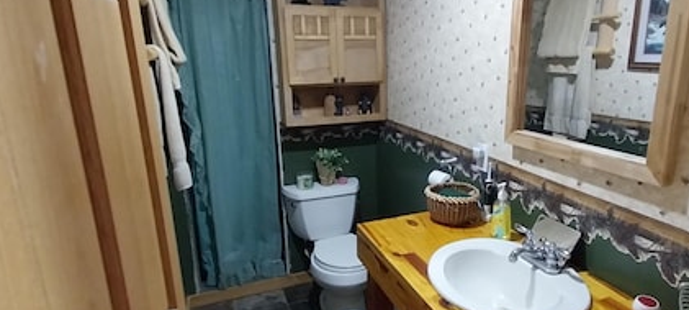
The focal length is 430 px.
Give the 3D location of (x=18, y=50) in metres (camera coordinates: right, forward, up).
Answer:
(-0.25, 0.36, 0.08)

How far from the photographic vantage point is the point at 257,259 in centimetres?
260

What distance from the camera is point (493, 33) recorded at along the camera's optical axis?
151cm

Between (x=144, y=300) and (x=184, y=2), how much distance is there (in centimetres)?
190

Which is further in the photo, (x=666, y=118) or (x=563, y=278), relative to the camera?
(x=563, y=278)

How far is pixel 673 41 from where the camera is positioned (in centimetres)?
89

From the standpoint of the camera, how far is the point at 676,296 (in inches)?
37.3

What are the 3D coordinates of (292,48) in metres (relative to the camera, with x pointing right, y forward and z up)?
(-0.26, 2.25, 0.54)

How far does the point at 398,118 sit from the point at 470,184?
0.75 m

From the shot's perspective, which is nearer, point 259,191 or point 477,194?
point 477,194

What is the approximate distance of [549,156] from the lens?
51.5 inches

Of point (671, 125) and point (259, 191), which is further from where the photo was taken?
point (259, 191)

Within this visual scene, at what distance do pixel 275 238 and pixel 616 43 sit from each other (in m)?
2.06

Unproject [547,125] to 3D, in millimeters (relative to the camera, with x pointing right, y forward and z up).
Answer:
(649, 1318, 93)

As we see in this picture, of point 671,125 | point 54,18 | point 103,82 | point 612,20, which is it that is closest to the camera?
point 54,18

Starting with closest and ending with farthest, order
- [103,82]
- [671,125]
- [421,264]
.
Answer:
[103,82] < [671,125] < [421,264]

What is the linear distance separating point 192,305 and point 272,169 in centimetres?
92

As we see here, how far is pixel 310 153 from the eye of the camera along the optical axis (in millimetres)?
2609

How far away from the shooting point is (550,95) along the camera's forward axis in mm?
1312

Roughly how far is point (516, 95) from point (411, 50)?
83 cm

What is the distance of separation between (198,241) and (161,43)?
1116mm

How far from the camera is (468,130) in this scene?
1.72 meters

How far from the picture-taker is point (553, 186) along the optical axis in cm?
130
